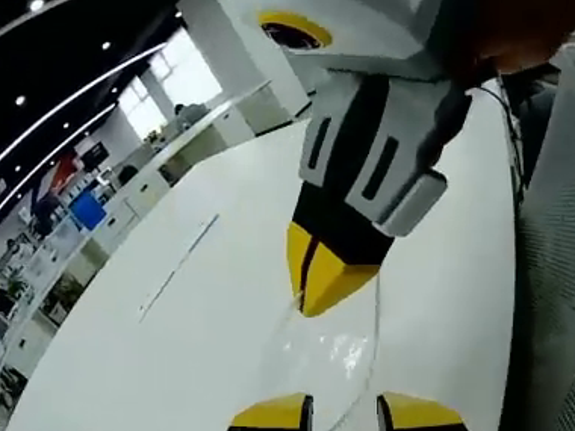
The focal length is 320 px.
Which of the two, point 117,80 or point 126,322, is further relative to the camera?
point 117,80

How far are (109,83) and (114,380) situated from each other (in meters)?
6.97

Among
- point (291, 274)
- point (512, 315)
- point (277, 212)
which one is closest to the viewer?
point (291, 274)

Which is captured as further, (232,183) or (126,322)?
(232,183)

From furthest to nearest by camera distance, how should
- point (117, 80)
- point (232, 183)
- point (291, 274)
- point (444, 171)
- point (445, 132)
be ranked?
point (117, 80) > point (232, 183) > point (444, 171) > point (291, 274) > point (445, 132)

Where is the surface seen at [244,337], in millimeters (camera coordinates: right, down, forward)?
(-54, 141, 354)

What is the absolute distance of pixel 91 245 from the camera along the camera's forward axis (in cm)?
231.4

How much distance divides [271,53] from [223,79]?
0.87m

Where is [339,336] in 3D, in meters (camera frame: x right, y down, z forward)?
(0.047, 0.114, 0.284)

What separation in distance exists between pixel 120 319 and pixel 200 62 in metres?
5.75

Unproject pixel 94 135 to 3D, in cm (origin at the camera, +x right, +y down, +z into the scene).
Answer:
(-457.5, -193.6, 635.1)

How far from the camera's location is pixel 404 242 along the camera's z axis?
0.34m

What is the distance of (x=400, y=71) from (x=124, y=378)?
53.9cm

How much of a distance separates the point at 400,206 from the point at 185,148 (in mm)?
3757

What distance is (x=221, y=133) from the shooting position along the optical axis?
3.28m

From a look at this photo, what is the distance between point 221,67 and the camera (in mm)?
4597

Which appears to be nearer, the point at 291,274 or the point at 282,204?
the point at 291,274

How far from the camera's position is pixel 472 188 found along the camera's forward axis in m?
0.34

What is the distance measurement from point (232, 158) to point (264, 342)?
0.87 meters

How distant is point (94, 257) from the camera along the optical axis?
8.353 ft

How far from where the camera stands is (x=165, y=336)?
448mm

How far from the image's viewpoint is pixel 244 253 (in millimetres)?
512

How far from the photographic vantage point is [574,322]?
0.447 ft
